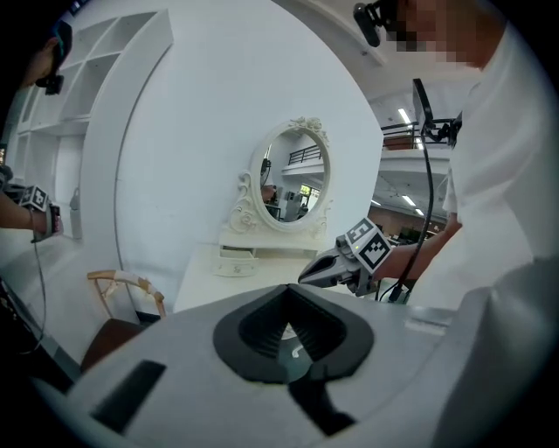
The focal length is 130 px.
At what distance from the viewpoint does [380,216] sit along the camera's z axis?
556.0cm

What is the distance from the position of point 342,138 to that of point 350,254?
102.7cm

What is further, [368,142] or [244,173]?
[368,142]

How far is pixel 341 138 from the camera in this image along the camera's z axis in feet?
2.869

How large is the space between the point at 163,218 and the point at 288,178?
77.7 cm

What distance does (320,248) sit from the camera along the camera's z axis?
3.012 feet

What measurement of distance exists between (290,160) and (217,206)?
527mm

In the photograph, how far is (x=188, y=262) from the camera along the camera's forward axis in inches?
26.84

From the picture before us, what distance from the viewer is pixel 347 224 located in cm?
115.2

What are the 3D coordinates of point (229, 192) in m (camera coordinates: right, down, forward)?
(-0.294, -0.173, 0.678)

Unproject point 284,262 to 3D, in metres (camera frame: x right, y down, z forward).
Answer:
(0.007, 0.229, 0.767)

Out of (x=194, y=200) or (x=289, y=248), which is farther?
(x=289, y=248)

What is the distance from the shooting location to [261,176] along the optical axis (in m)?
0.706

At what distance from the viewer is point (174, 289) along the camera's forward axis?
682 mm

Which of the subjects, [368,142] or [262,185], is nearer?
[262,185]

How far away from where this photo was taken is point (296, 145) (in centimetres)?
77.6

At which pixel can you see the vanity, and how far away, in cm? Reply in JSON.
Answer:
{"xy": [253, 281], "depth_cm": 52.4}

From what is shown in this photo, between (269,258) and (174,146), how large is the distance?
80.7 cm
